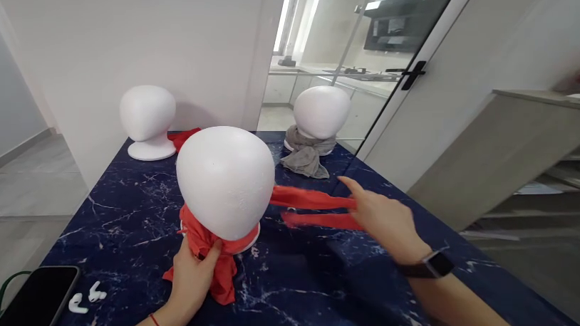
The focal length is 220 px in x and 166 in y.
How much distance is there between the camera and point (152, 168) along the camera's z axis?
571mm

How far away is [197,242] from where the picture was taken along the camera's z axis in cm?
34.7

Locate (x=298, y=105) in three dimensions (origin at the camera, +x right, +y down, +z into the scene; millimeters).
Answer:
(31, -249, 751)

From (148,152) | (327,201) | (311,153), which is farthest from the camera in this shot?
(311,153)

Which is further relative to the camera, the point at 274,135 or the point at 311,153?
the point at 274,135

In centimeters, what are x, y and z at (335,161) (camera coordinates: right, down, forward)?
(13.7, -1.0, 82.3)

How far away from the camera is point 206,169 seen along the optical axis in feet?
0.95

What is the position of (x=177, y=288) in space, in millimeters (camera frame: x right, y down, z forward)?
(-153, 233, 310)

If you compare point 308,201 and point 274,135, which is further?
point 274,135

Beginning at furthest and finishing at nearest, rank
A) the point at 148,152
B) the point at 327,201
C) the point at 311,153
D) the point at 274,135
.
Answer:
the point at 274,135
the point at 311,153
the point at 148,152
the point at 327,201

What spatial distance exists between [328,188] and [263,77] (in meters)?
0.54

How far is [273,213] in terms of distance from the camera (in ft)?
1.79

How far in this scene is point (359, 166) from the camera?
832mm

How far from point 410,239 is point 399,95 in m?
1.21

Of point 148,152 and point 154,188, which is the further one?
point 148,152

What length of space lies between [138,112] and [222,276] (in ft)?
1.62

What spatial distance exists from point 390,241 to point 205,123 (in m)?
0.72

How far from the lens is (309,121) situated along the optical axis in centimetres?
74.5

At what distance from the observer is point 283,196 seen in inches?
19.01

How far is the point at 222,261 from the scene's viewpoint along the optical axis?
1.243ft

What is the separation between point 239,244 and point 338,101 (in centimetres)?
58.9

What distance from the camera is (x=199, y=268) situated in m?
0.33

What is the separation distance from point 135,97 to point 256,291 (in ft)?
1.93
